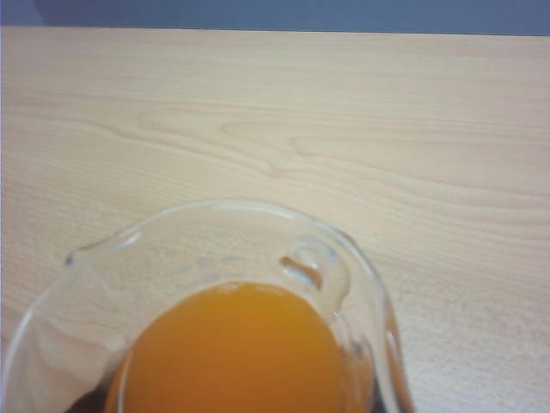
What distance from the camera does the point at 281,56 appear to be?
0.343m

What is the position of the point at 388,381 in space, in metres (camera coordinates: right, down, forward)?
(0.032, 0.052, 0.116)

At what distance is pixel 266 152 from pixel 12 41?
0.446m

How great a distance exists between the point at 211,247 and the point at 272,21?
319 mm

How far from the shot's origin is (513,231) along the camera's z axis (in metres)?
0.156

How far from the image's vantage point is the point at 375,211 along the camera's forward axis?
0.570 feet

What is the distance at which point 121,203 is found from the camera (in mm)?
195

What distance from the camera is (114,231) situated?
0.589 ft

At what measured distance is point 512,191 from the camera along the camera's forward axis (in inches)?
6.90

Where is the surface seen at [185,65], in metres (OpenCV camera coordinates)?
(-0.084, -0.123, 0.347)

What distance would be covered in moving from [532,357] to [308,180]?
0.116 meters

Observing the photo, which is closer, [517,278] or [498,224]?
[517,278]

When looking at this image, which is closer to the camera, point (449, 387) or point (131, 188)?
point (449, 387)

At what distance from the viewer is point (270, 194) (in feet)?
0.625

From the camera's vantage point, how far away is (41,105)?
0.305 m

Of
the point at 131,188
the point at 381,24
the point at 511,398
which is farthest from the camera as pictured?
the point at 381,24

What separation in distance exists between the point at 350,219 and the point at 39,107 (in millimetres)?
265

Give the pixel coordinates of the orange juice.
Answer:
(236, 348)
